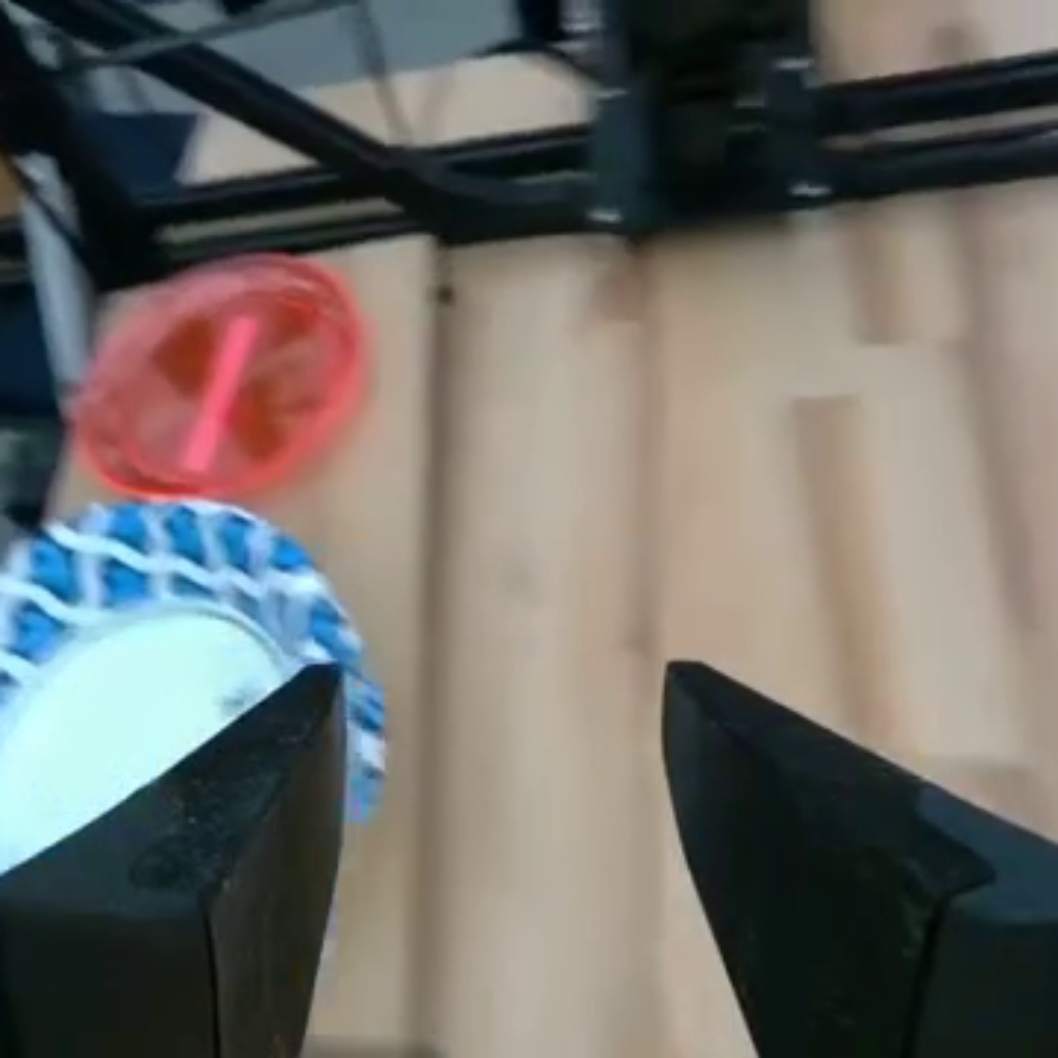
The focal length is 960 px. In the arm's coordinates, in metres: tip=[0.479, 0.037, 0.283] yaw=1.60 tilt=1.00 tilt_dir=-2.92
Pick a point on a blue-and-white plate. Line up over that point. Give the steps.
Blue-and-white plate: at (95, 706)
Going straight down, the gripper lands at: (685, 1038)
Gap right in the picture ≈ -0.209 m
Gap up in the picture ≈ 0.116 m
Picture right, in the arm's axes = (cos(yaw), sin(yaw)) = (cos(1.60), sin(1.60)) = (-0.029, 1.000)
Picture up, in the arm's axes = (-sin(yaw), cos(yaw)) = (-1.000, -0.029)
Move = gap right * picture right + gap up * picture up = -0.209 * (-0.029, 1.000) + 0.116 * (-1.000, -0.029) = (-0.110, -0.212) m
Goal = tip + move = (0.479, 0.037) + (-0.110, -0.212) = (0.369, -0.175) m
Distance to move = sqrt((-0.110)^2 + (-0.212)^2) = 0.239 m
Lined up to begin with (within 0.02 m)? 0.239 >= 0.02, so no
